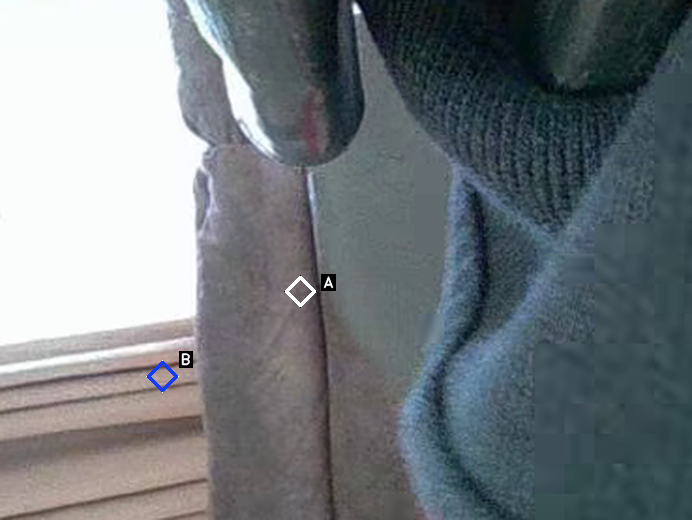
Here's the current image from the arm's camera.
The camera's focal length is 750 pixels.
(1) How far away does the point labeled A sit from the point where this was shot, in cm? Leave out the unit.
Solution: 90
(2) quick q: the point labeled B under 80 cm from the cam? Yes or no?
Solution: no
